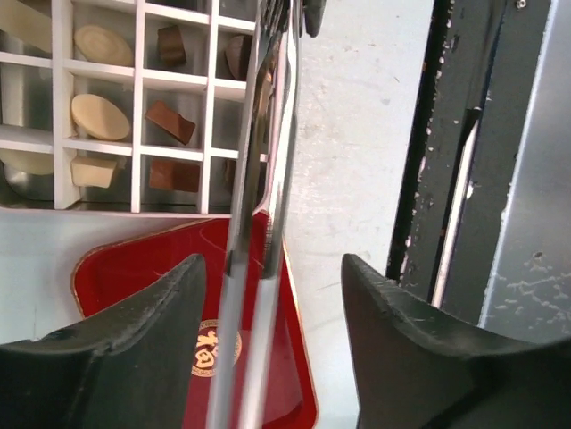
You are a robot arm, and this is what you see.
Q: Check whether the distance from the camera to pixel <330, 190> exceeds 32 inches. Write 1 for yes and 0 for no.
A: 0
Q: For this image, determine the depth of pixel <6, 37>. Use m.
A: 0.244 meters
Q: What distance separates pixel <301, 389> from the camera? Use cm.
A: 38.3 centimeters
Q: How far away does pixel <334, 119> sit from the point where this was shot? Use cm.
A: 34.5 centimeters
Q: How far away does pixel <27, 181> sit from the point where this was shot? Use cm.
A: 27.0 centimeters
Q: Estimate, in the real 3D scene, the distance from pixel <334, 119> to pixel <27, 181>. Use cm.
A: 24.8 centimeters
